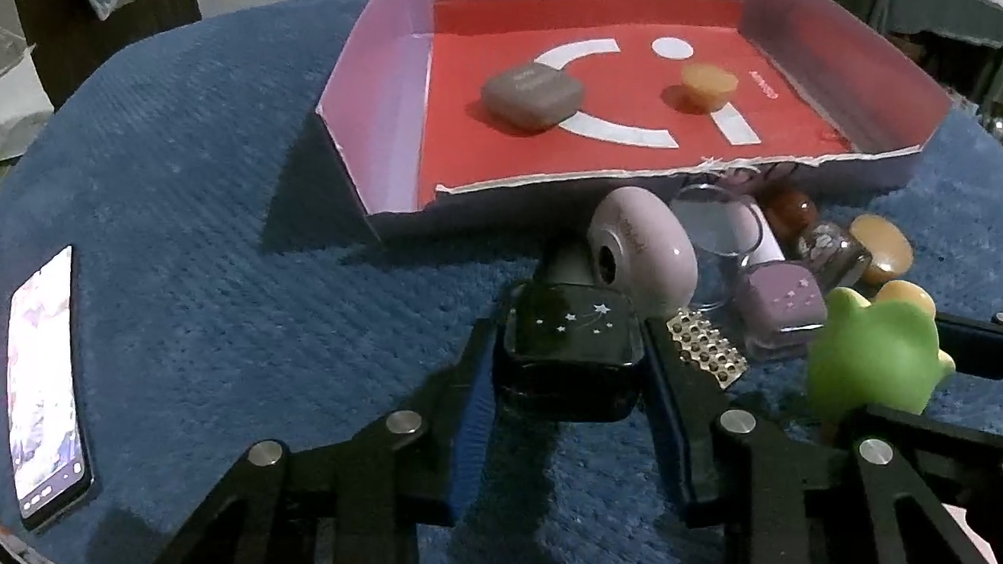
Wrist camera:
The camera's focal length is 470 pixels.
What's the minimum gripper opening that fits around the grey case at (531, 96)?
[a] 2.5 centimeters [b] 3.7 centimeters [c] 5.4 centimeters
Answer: c
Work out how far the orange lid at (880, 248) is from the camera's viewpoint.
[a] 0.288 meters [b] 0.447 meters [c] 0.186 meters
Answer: c
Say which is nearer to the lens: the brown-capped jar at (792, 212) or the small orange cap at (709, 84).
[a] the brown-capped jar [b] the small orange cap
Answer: a
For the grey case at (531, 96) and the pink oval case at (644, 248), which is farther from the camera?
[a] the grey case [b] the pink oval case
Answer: a
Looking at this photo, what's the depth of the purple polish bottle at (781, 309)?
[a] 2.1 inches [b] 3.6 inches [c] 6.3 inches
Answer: c
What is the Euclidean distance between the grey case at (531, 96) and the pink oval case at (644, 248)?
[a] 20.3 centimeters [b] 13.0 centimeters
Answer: b
